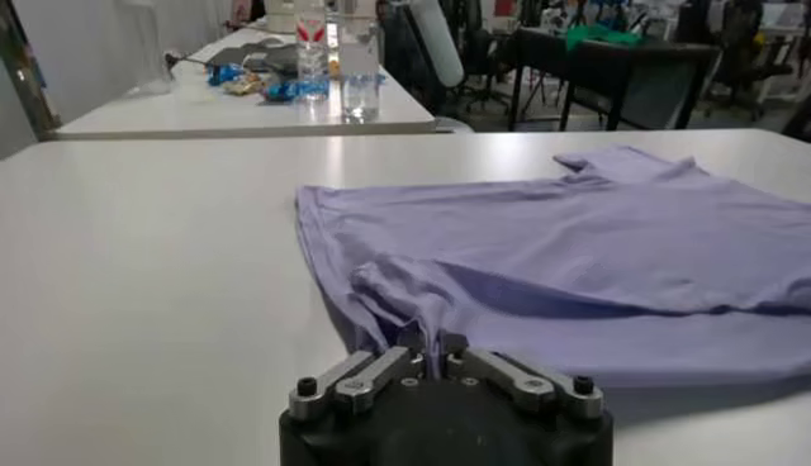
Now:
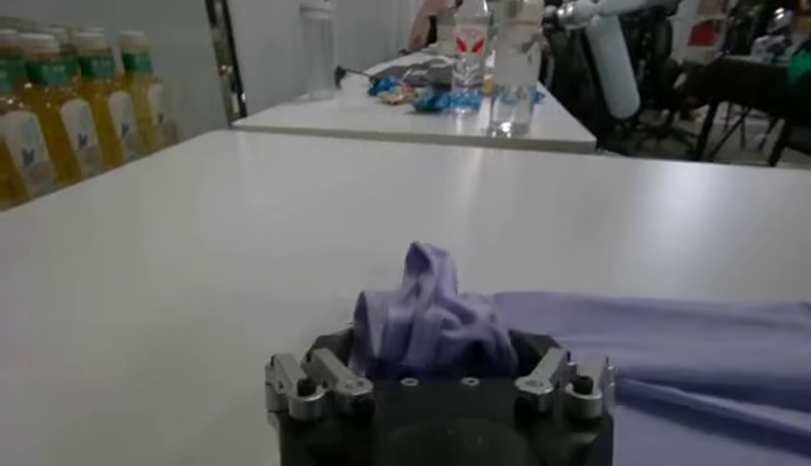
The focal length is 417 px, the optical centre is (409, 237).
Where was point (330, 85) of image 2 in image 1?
[163, 77]
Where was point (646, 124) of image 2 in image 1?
[471, 89]
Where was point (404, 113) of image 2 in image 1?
[254, 104]
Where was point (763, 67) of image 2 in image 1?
[549, 38]
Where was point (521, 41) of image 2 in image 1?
[360, 34]
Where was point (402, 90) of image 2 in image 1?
[247, 79]
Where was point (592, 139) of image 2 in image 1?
[431, 119]
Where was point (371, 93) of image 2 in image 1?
[212, 83]
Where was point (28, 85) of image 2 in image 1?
out of view
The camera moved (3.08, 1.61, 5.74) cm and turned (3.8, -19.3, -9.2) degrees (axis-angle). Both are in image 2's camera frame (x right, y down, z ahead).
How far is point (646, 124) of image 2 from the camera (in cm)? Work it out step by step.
Match in image 1: (471, 89)
Lens distortion: small
Without the rotation = (471, 89) rotated by (-3.8, 19.3, 9.2) degrees = (649, 128)
Disparity in y = 128 − 124 = 4 px, too small to triangulate
Depth by eye ≈ 317.1 cm
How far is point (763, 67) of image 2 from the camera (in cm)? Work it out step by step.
Match in image 1: (549, 38)
Lens distortion: small
Without the rotation = (549, 38) rotated by (-3.8, 19.3, 9.2) degrees = (761, 75)
Disparity in y = 75 − 67 = 8 px, too small to triangulate
Depth by eye ≈ 195.0 cm
